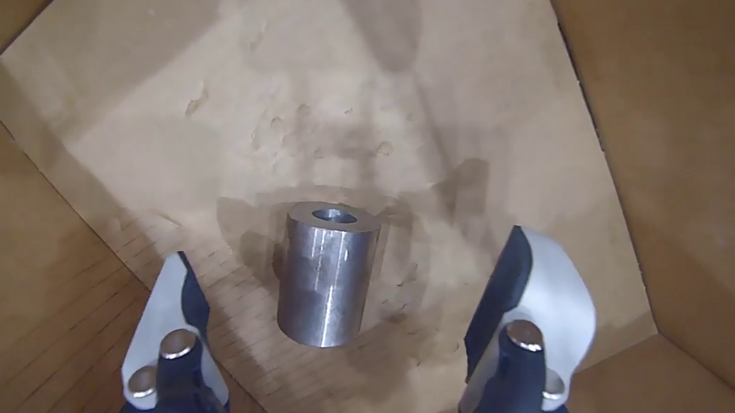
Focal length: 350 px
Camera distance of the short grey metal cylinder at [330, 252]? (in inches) Its depth is about 4.9in.
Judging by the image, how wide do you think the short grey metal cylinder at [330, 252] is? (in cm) I'd estimate 3.4cm.
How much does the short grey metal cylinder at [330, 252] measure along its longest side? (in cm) 5.7cm, roughly.
